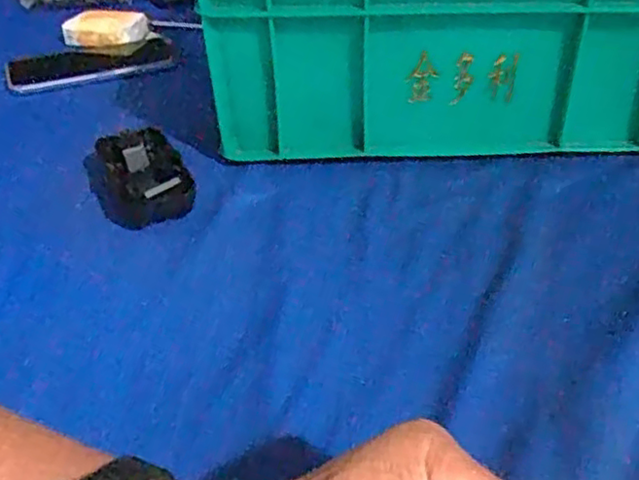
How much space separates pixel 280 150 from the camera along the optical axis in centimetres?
53.0

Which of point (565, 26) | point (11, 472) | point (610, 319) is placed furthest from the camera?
point (610, 319)

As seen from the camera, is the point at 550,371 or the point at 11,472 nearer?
the point at 11,472

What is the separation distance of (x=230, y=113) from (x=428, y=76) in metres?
0.158

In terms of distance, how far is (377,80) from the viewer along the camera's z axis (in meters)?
0.495

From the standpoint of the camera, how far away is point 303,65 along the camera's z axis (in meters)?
0.489

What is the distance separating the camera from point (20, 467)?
0.809 feet

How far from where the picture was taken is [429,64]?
48.5 centimetres

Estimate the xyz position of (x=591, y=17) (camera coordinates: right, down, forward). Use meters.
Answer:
(0.194, -0.159, 0.445)

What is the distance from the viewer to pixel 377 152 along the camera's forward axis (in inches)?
20.79

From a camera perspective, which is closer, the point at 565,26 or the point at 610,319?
the point at 565,26

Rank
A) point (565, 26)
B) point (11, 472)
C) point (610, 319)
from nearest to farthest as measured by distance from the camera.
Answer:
1. point (11, 472)
2. point (565, 26)
3. point (610, 319)

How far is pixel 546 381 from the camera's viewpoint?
0.513 m

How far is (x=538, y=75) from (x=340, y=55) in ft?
0.499

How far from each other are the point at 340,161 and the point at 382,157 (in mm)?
34

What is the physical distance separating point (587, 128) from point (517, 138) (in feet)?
0.184

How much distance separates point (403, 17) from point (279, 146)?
0.473 ft

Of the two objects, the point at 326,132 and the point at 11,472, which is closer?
the point at 11,472

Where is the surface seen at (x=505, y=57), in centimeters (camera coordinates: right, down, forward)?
(13.9, -13.7, 47.4)

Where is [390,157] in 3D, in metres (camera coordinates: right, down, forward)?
(0.058, -0.068, 0.529)

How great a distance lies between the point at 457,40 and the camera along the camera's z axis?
46.5 centimetres

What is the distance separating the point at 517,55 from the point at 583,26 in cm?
5.0

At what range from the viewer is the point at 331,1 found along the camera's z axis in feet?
1.456
